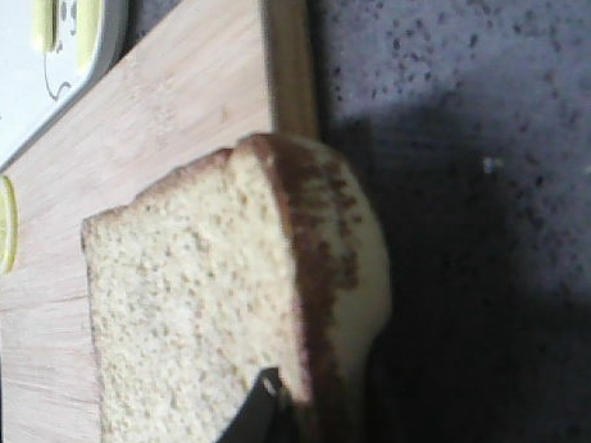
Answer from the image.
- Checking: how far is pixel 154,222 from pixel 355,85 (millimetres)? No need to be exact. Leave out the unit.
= 63
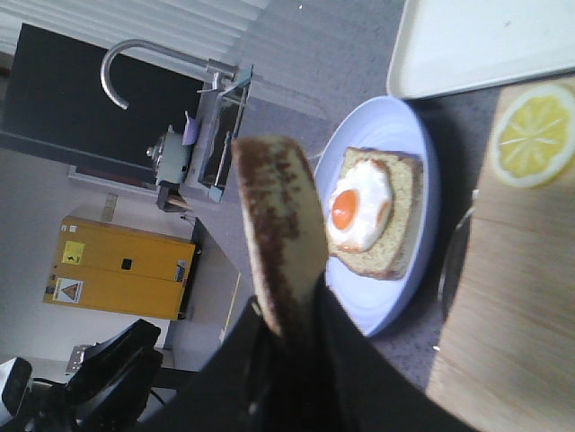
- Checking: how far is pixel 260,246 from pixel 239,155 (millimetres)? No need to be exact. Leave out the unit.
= 26
